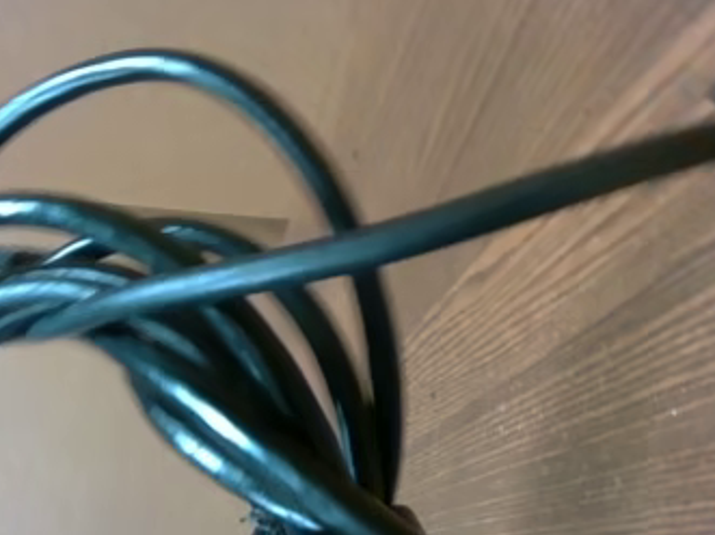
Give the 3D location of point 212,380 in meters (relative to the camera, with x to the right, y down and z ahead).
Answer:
(-0.018, 0.015, 0.089)

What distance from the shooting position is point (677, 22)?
231mm

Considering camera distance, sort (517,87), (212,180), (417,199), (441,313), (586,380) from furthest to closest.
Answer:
(212,180)
(417,199)
(441,313)
(517,87)
(586,380)

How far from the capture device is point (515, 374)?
330 millimetres

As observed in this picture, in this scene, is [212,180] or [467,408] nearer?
[467,408]

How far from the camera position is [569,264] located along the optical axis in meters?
0.288

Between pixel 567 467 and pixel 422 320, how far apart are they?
7.24 inches

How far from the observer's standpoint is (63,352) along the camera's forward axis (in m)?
0.980

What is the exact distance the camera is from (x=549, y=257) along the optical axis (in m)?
0.303

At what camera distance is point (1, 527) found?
86.8 cm

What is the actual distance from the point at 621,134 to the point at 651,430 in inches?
4.21

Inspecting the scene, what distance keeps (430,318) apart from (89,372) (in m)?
0.690

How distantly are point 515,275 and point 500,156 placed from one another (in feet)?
0.208

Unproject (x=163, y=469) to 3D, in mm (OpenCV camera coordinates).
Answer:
(-264, 275, 950)

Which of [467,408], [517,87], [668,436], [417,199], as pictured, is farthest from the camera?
[417,199]

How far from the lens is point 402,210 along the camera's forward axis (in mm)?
505

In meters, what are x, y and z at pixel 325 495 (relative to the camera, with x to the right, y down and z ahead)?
(-0.004, 0.025, 0.077)

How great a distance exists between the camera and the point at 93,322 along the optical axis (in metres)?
0.095

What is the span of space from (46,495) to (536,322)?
804 millimetres

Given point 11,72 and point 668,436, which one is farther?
point 11,72

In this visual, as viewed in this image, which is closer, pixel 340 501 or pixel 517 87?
pixel 340 501

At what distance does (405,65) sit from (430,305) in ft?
0.609

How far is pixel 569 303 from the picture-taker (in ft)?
0.940
